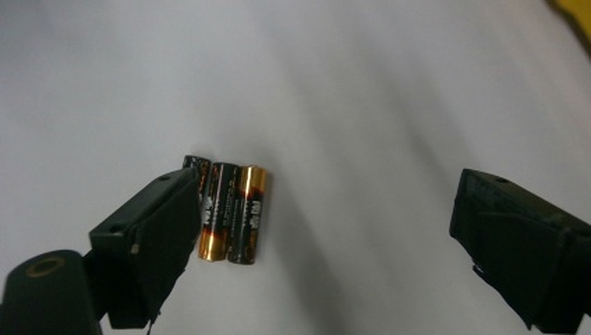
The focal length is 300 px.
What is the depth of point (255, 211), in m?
0.16
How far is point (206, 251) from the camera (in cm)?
15.0
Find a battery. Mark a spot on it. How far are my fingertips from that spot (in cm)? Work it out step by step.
Where the fingertips would meet: pixel (319, 184), depth ≈ 11.2 cm
Battery: pixel (251, 186), depth ≈ 15.7 cm
Forward = object depth - fingertip depth = 15.7 - 11.2 = 4.5 cm
Right of the fingertips ≈ -3.1 cm
Down from the fingertips ≈ 0.3 cm
Distance = √(forward² + right² + down²) = √(4.5² + (-3.1)² + 0.3²) = 5.5 cm
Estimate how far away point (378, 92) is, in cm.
18.1
